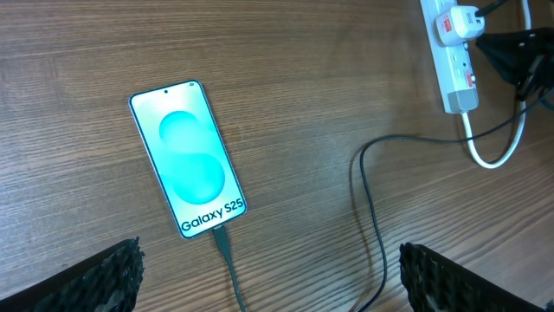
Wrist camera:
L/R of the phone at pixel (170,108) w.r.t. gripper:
left
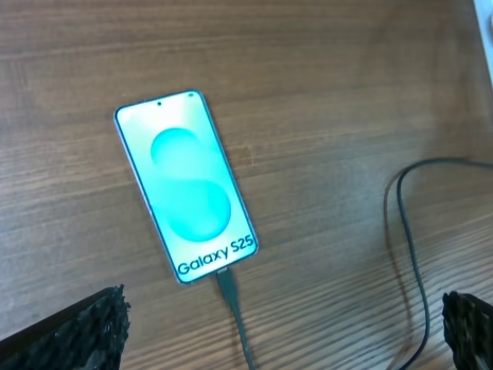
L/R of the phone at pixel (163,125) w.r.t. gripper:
left
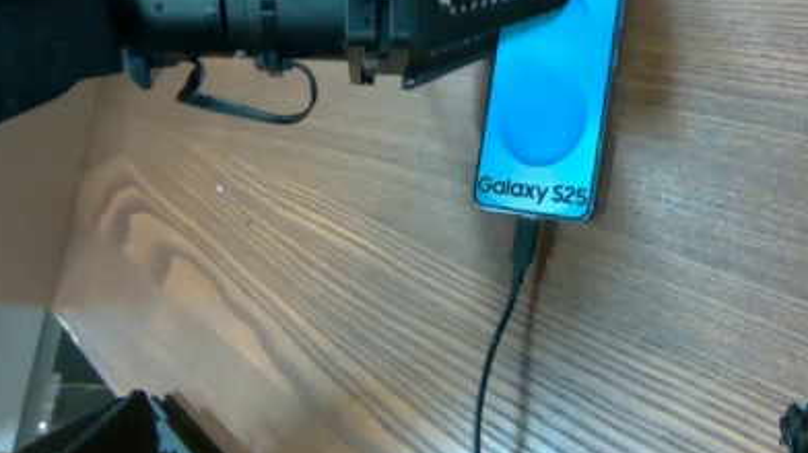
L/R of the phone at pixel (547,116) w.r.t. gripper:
right
